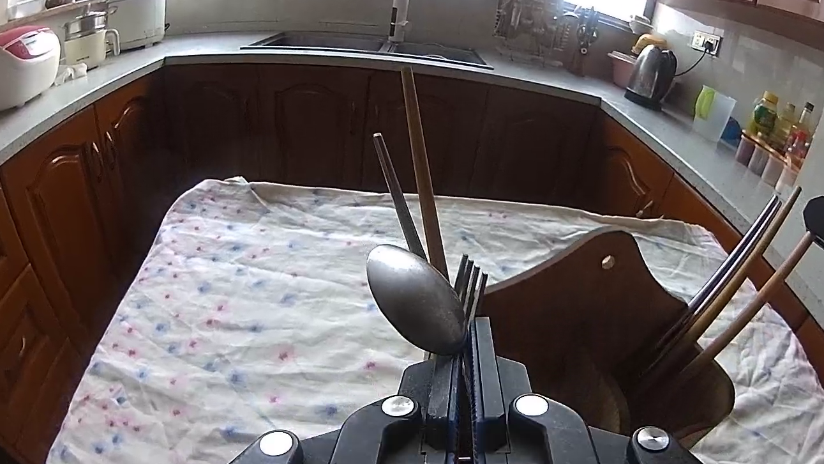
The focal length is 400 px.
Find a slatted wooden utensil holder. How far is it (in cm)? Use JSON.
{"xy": [583, 319], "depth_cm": 17.2}
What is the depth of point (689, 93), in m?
1.392
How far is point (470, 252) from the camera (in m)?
0.432
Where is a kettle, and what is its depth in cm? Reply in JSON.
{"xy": [655, 68], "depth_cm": 115.4}
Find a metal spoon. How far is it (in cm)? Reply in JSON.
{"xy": [413, 296], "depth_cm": 10.1}
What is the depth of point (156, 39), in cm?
107.2
